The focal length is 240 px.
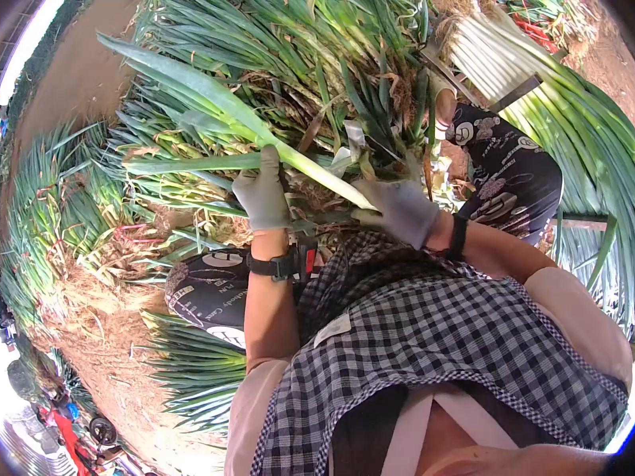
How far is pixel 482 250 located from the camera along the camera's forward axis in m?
0.284

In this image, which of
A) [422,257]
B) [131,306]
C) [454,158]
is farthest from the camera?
[131,306]

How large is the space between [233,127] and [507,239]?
17.04 inches

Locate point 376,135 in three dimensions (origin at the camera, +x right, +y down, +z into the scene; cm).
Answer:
(15.3, -26.4, 57.5)

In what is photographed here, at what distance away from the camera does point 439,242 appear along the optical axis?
305 millimetres

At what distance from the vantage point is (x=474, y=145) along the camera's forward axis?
18.10 inches

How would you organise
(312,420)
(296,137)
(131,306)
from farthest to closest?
(131,306), (296,137), (312,420)

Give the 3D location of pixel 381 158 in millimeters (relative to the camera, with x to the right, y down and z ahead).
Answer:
(166, -206, 593)

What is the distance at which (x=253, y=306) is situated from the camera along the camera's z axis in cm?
34.6

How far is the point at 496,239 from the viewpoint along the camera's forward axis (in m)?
0.278

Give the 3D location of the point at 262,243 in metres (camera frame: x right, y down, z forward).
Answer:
(-0.076, 0.007, 0.330)

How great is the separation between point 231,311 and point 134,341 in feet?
3.805

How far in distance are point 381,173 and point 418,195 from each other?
30.3 cm

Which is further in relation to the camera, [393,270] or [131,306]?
[131,306]

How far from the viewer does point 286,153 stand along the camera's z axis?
32.0cm

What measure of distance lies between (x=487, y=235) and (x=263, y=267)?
32.4cm

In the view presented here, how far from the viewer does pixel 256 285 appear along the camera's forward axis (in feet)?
1.121

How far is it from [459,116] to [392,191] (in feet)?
1.358

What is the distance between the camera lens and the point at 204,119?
346 millimetres

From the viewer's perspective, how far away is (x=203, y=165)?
311mm

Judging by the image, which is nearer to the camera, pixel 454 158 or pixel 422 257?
pixel 422 257

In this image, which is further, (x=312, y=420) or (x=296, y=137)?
(x=296, y=137)

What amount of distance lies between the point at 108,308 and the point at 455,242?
1.669 metres
